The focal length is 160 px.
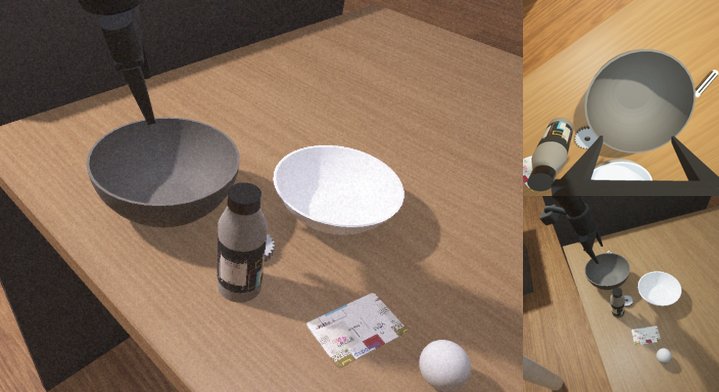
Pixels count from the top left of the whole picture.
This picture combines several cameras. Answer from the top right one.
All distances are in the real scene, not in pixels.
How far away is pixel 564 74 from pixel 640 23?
0.152 m

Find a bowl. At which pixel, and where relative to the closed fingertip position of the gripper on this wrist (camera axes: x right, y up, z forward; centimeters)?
[639, 100], offset (2.1, 3.4, 15.6)

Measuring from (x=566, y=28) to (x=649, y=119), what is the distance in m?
0.876

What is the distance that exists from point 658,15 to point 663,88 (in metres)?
0.123

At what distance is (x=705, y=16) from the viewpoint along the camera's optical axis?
27.4 centimetres

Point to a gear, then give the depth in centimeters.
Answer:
(582, 137), 32.1 centimeters

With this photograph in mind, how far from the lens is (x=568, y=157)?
346 mm

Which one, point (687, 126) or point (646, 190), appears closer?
point (646, 190)

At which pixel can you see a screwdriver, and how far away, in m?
[706,82], 0.308 m

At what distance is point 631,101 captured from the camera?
0.312 m

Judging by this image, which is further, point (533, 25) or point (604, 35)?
point (533, 25)

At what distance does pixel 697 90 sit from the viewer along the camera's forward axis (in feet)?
1.034

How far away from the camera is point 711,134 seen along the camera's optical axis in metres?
0.375

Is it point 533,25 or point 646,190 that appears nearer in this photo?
point 646,190

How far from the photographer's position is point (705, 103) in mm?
341

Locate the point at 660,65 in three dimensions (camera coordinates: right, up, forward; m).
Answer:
(0.066, 0.054, 0.270)

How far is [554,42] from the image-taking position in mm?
994

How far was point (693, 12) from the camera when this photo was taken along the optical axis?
10.63 inches

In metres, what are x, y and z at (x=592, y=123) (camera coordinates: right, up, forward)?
(-0.044, -0.040, 0.254)

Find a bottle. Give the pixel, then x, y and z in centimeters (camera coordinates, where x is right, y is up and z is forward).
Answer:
(550, 154), at (-9.5, -7.6, 22.6)

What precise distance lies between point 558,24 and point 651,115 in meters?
0.892
